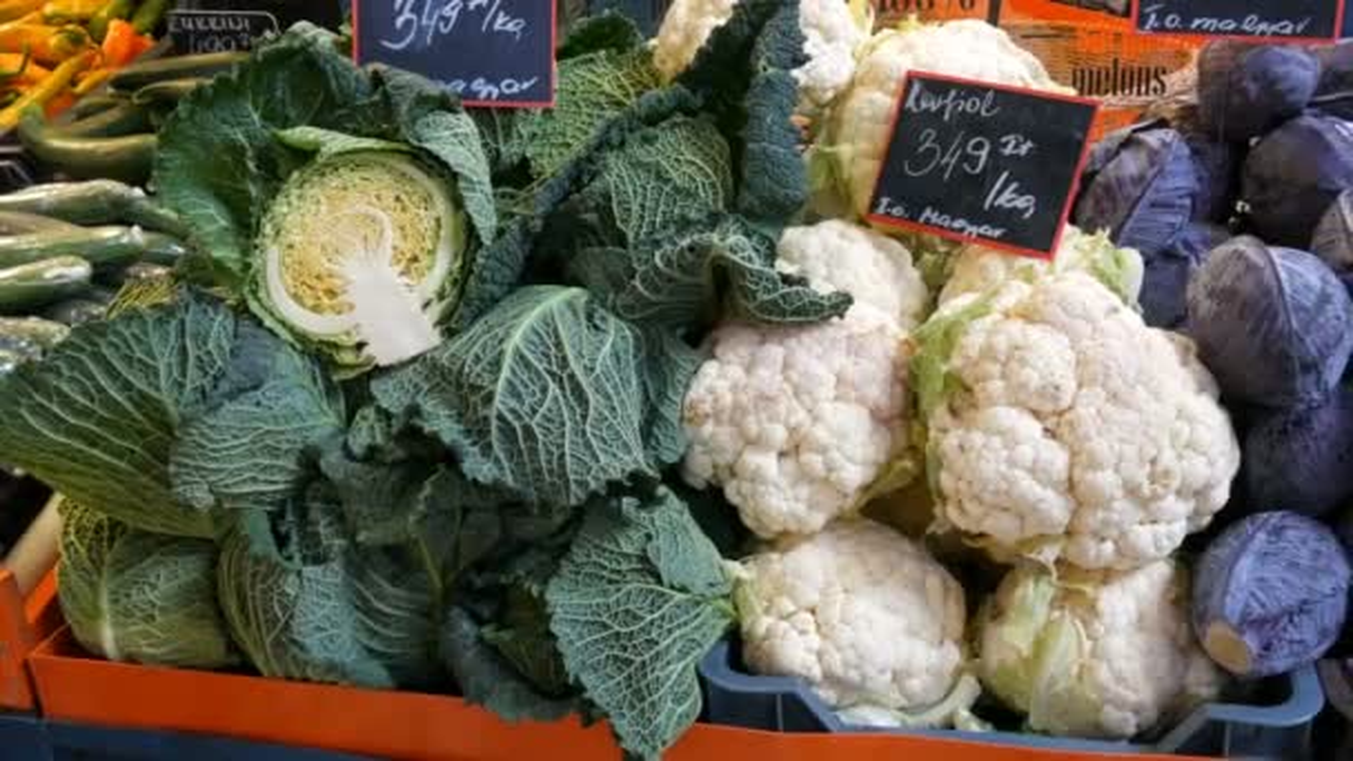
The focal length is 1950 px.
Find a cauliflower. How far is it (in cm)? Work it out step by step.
Position in the image: (1069, 426)
Edges: (917, 337), (1216, 510)
Apparent size = sqrt((1216 - 917)^2 + (510 - 337)^2) = 345 px
Physical size: about 19.7 cm
Depth = focal length * physical size / apparent size = 1950 * 19.7 / 345 = 111.3 cm
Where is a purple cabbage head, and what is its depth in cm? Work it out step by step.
Position in the image: (1271, 595)
Edges: (1220, 664), (1320, 524)
Apparent size = sqrt((1320 - 1220)^2 + (664 - 524)^2) = 172 px
Physical size: about 9.6 cm
Depth = focal length * physical size / apparent size = 1950 * 9.6 / 172 = 108.8 cm
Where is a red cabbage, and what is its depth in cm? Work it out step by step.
Position in the image: (1140, 188)
Edges: (1113, 241), (1171, 130)
Apparent size = sqrt((1171 - 1113)^2 + (241 - 130)^2) = 125 px
Physical size: about 8.0 cm
Depth = focal length * physical size / apparent size = 1950 * 8.0 / 125 = 124.8 cm
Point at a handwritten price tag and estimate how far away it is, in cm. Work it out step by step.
Position in the image: (982, 163)
Edges: (884, 163), (1082, 161)
Apparent size = sqrt((1082 - 884)^2 + (163 - 161)^2) = 198 px
Physical size: about 12.2 cm
Depth = focal length * physical size / apparent size = 1950 * 12.2 / 198 = 120.2 cm
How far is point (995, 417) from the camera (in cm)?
111.6
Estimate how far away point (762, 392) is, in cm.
115.9
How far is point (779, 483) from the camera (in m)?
1.156
